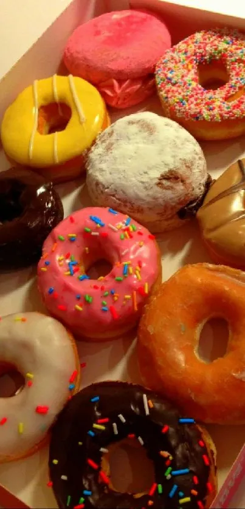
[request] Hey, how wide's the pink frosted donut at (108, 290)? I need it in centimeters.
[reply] 8.6 centimeters
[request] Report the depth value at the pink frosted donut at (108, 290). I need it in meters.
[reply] 0.524 meters
